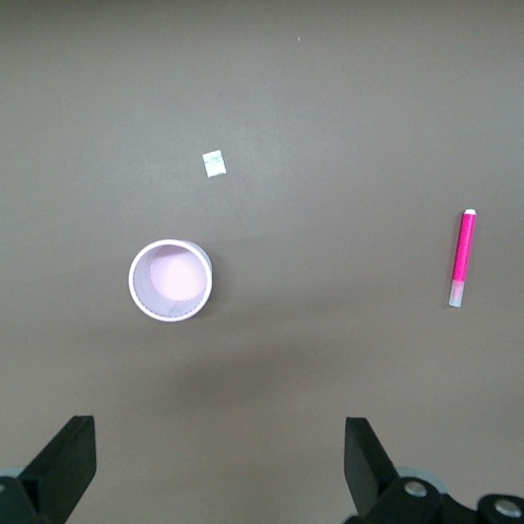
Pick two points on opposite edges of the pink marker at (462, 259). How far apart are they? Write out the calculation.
Physical size: about 13.0 cm
Endpoints: (455, 305), (470, 209)
Size in pixels = sqrt((470 - 455)^2 + (305 - 209)^2) = 97 px
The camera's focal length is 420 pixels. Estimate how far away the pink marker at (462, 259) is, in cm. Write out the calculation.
Distance from the camera = focal length * physical size / size in pixels = 420 * 13.0 / 97 = 56.3 cm
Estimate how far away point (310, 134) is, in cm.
54.1
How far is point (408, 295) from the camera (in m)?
0.57
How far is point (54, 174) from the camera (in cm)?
53.2
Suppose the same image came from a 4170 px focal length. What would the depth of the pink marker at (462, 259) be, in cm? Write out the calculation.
Distance from the camera = focal length * physical size / size in pixels = 4170 * 13.0 / 97 = 558.9 cm
